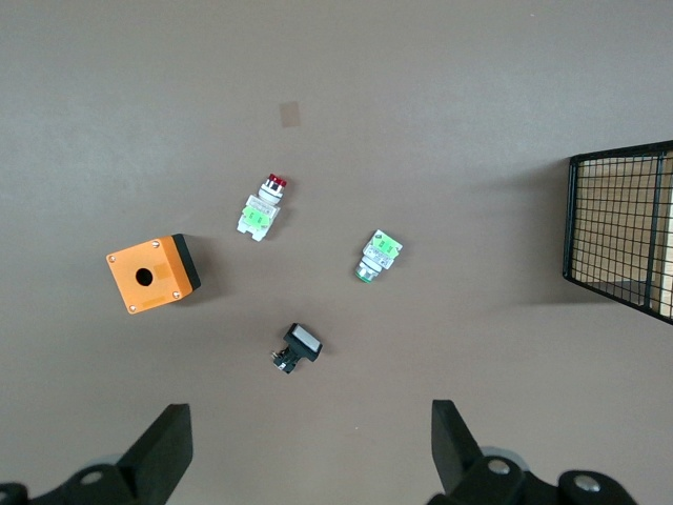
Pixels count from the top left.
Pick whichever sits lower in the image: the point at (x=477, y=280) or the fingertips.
The fingertips
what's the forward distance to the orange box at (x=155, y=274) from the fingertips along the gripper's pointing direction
32.0 centimeters
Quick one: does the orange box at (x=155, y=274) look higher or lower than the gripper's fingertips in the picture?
Higher
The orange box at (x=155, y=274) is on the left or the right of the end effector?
Left
